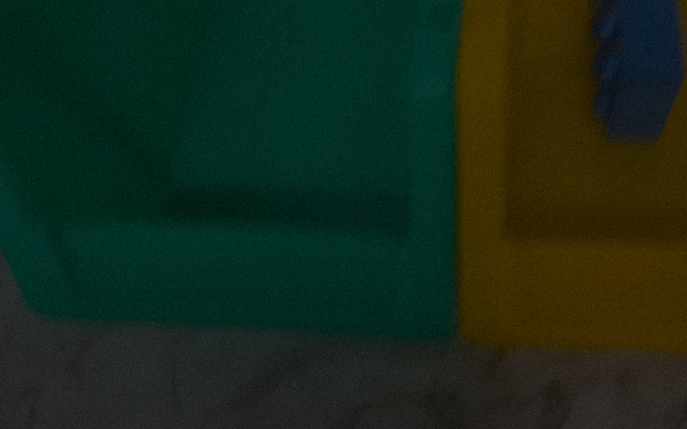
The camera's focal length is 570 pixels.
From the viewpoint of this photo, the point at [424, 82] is 125 mm away.
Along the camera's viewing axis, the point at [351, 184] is 206 mm out.
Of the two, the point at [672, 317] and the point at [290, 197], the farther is the point at [290, 197].
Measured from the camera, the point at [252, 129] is 224 mm away.
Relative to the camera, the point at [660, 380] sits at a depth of 151 mm.
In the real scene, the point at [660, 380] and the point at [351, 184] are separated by 118 mm, point to point.
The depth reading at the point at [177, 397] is 185 mm.
